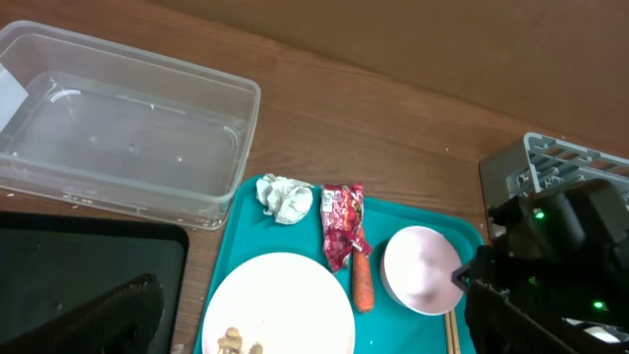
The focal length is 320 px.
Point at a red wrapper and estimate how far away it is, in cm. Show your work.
Pixel: (341, 196)
Edge pixels: (337, 185), (348, 256)
Size in pixels = √((348 − 337)² + (256 − 185)²) = 72 px
Physical size ≈ 10.5 cm
Distance from the camera = focal length × physical size ÷ size in pixels = 320 × 10.5 ÷ 72 = 46.7 cm
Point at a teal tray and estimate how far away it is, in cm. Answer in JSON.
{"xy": [394, 329], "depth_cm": 44.0}
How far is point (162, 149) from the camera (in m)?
0.47
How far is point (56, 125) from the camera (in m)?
0.45
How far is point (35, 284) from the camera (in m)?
0.36
